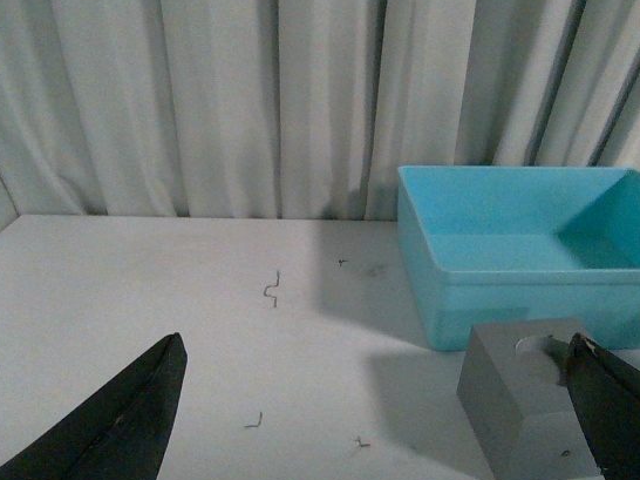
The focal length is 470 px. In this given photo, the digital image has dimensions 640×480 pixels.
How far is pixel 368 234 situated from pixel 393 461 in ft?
1.12

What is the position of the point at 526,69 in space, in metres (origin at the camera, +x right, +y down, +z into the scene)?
(0.250, -0.205, 0.559)

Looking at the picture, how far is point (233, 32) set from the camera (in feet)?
1.72

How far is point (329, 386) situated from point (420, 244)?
0.541 feet

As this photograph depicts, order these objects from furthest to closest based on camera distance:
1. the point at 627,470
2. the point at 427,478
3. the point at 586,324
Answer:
1. the point at 586,324
2. the point at 427,478
3. the point at 627,470

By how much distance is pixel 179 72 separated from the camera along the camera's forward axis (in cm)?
54.6

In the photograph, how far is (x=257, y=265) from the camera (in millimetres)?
580

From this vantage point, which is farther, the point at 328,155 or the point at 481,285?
the point at 328,155

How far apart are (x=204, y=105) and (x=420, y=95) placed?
26.0 centimetres

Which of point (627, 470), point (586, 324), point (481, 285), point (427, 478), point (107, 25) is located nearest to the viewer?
point (627, 470)

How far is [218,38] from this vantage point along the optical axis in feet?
1.72

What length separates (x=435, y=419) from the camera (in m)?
0.39

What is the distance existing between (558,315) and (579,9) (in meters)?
0.37

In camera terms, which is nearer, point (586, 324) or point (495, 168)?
point (586, 324)

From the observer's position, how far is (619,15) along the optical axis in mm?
521

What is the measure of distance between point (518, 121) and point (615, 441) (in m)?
0.58

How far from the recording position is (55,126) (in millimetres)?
600

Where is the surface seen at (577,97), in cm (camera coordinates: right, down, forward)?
(32.0, -17.6, 57.5)

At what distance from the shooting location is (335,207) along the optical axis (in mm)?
675

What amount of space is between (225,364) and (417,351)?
18.6 cm

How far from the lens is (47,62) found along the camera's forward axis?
1.822 ft

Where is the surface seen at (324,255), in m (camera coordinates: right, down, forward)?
(0.005, 0.019, 0.600)

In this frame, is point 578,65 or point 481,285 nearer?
point 481,285
